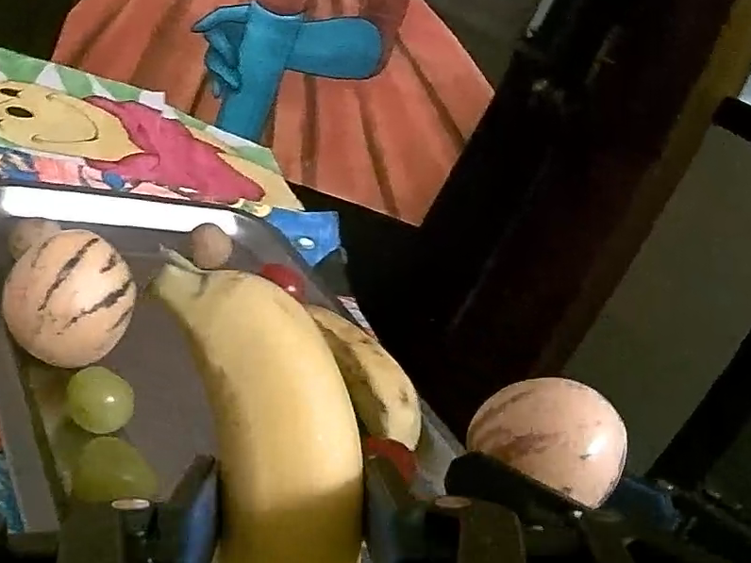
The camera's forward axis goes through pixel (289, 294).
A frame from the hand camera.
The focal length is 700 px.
Give me the signed offset of the yellow banana from the camera along each of the axes x right, y forward, z up, in inches.
(-0.1, 5.2, -0.8)

Roughly where is the striped round melon relative to the camera, in inches? Use x right, y forward, z up for the axes and give x, y, z.
(-3.3, 10.0, 0.0)

